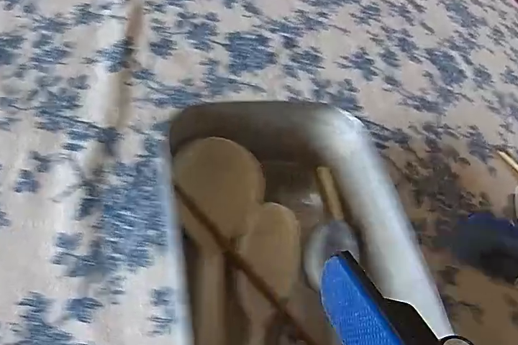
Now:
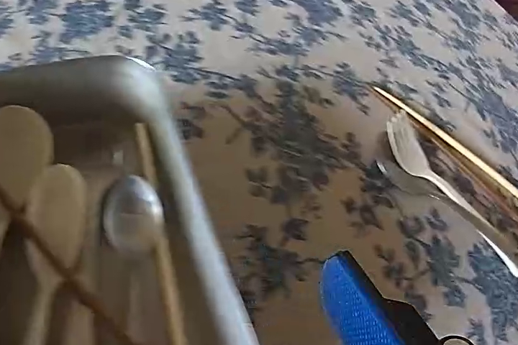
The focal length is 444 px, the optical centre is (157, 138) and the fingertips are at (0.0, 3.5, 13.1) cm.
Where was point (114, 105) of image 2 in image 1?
[307, 148]
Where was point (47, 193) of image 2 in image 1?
[257, 229]
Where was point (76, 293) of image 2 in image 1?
[290, 327]
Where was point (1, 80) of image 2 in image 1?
[210, 111]
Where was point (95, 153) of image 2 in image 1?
[286, 192]
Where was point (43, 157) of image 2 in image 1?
[253, 193]
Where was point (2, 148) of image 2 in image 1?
[209, 180]
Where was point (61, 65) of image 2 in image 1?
[266, 103]
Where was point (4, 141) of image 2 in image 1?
[211, 173]
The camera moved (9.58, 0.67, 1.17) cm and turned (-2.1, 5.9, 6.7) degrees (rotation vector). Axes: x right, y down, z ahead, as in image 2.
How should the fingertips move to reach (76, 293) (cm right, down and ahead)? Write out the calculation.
Same point in image 1: (290, 327)
Lens distortion: too large to triangulate
Depth by eye ≈ 21.0 cm
Right of the camera ≈ -4.0 cm
Down from the camera ≈ 7.8 cm
Offset = (right, down, depth) - fingertips = (-4.0, 7.8, 21.0) - (0.0, 3.5, 13.1) = (-4.0, 4.3, 7.9) cm
Between the fingers? no
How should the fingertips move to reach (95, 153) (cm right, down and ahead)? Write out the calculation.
Same point in image 1: (286, 192)
Lens distortion: small
Corrected for the turn = (286, 192) rotated by (2.1, -5.9, -6.7) degrees = (242, 162)
Disparity in x = 242 - 95 = 147 px
Pixels from centre = 242 - 157 = 85 px
Depth = (focal length * move right - pixels from centre * move ahead) / disparity = (444 * 9.58 - 85 * 1.17) / 147 = (4253.52 - 99.45) / 147 = 4154.07 / 147 = 28.3 cm
Right of the camera = (x - centre x) * depth / focal length = (95 - 157) * 28.3 / 444 = -4.0 cm
Down from the camera = (y - centre y) * depth / focal length = (153 - 138) * 28.3 / 444 = 1.0 cm
Offset = (right, down, depth) - fingertips = (-4.0, 1.0, 28.3) - (0.0, 3.5, 13.1) = (-4.0, -2.5, 15.2) cm
Between the fingers? no
